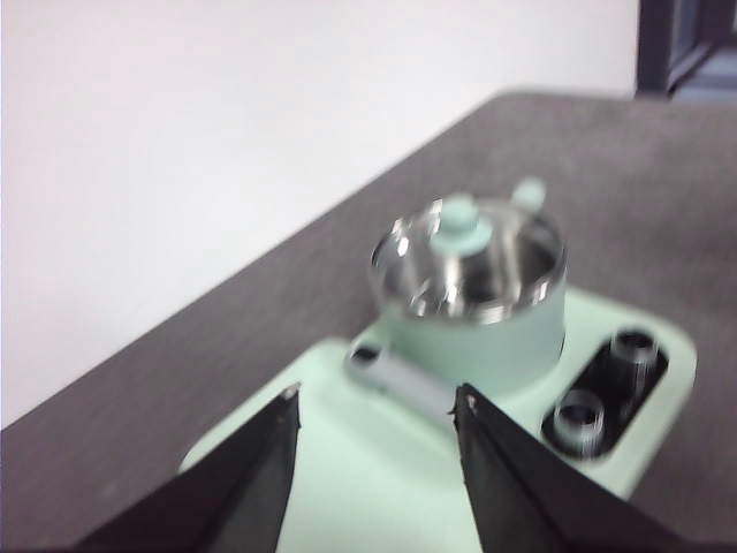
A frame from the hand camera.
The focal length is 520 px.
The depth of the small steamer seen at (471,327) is 14.6 inches.
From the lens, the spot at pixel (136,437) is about 21.6 inches away.
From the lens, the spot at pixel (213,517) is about 2.9 inches away.
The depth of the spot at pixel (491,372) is 15.6 inches.
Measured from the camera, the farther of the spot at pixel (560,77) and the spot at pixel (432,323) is the spot at pixel (560,77).
